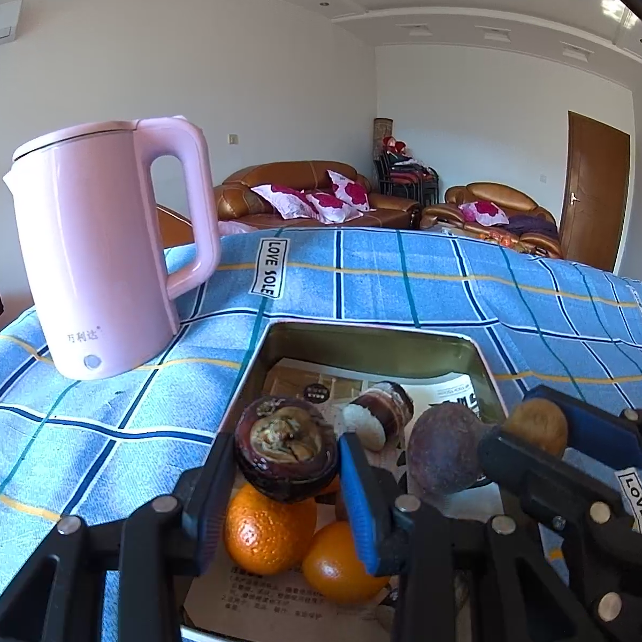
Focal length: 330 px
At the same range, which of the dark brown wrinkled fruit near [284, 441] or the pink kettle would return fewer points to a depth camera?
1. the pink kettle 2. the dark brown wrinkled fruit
2
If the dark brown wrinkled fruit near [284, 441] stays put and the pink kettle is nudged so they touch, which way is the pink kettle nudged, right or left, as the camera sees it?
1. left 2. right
2
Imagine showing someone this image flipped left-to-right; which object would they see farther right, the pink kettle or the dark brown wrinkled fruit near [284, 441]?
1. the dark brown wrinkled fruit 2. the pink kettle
2
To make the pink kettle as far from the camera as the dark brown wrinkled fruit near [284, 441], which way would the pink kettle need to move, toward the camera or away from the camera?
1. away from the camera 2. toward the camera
2
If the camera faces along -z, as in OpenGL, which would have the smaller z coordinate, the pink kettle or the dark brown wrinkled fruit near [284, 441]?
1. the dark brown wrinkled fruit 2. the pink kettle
2
